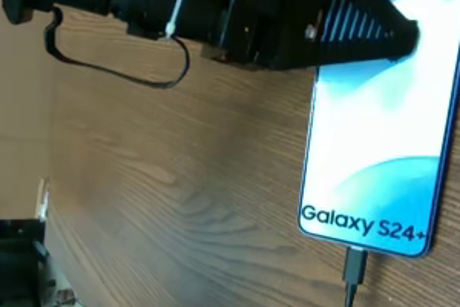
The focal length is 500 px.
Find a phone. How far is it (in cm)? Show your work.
Pixel: (384, 102)
Endpoints: (314, 84), (455, 110)
Span in pixels = √((455 − 314)² + (110 − 84)²) = 143 px
Real span ≈ 8.6 cm
Depth = focal length × real span ÷ span in pixels = 500 × 8.6 ÷ 143 = 30.1 cm
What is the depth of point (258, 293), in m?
0.394
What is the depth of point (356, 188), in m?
0.295
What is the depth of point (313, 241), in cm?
34.5
